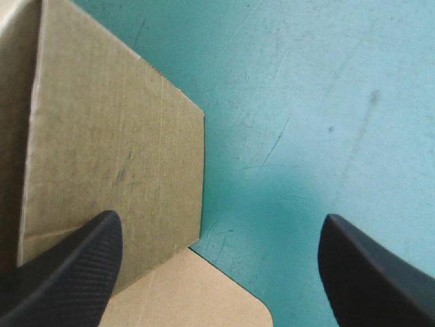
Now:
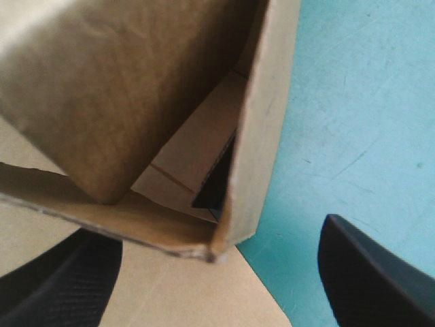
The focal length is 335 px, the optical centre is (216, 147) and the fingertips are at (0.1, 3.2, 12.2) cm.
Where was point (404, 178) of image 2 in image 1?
[321, 144]
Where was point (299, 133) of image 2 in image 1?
[222, 135]
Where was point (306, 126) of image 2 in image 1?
[225, 127]
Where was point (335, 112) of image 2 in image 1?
[246, 106]
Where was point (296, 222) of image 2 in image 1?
[243, 214]
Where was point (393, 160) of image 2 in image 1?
[308, 132]
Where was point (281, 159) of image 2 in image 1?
[213, 163]
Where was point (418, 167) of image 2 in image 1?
[330, 131]
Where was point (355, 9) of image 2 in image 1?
[235, 4]
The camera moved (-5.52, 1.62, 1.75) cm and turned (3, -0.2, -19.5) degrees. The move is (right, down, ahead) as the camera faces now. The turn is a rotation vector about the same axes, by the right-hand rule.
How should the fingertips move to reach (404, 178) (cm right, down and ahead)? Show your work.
In image 1: (321, 144)
Lens distortion: small
With the camera's turn undone = (321, 144) rotated by (-3, 0.2, 19.5) degrees = (315, 197)
Parallax in x = 315 - 404 = -89 px
Pixels from centre = 315 - 216 = 99 px
Depth = (focal length * move right - pixels from centre * move ahead) / parallax = (335 * (-5.52) - 99 * 1.75) / (-89) = (-1849.2 - 173.25) / (-89) = -2022.45 / (-89) = 22.7 cm
Right of the camera: about 12.6 cm
Down from the camera: about 2.0 cm
Offset = (right, down, depth) - fingertips = (12.6, 2.0, 22.7) - (0.1, 3.2, 12.2) = (12.5, -1.2, 10.5) cm
Would closing now pinch that exact spot? no
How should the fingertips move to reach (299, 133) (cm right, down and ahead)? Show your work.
In image 1: (222, 135)
Lens distortion: small
With the camera's turn undone = (222, 135) rotated by (-3, 0.2, 19.5) degrees = (224, 155)
Parallax in x = 224 - 299 = -75 px
Pixels from centre = 224 - 216 = 8 px
Depth = (focal length * move right - pixels from centre * move ahead) / parallax = (335 * (-5.52) - 8 * 1.75) / (-75) = (-1849.2 - 14) / (-75) = -1863.2 / (-75) = 24.8 cm
Right of the camera = (x - centre x) * depth / focal length = (299 - 216) * 24.8 / 335 = 6.1 cm
Down from the camera = (y - centre y) * depth / focal length = (133 - 147) * 24.8 / 335 = -1.0 cm
Offset = (right, down, depth) - fingertips = (6.1, -1.0, 24.8) - (0.1, 3.2, 12.2) = (6.0, -4.2, 12.6) cm
Would closing now pinch that exact spot? no
